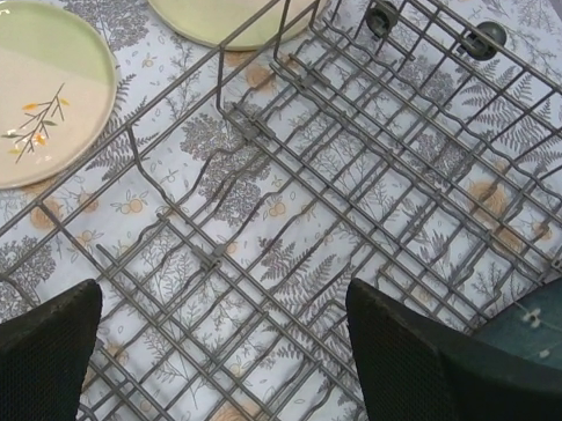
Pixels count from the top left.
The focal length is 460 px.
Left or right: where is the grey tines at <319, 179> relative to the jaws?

I'm going with right.

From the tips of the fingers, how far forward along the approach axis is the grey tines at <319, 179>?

Around 0.232 m to go.

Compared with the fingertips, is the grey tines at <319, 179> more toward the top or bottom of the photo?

The grey tines at <319, 179> is closer to the top edge than the fingertips.

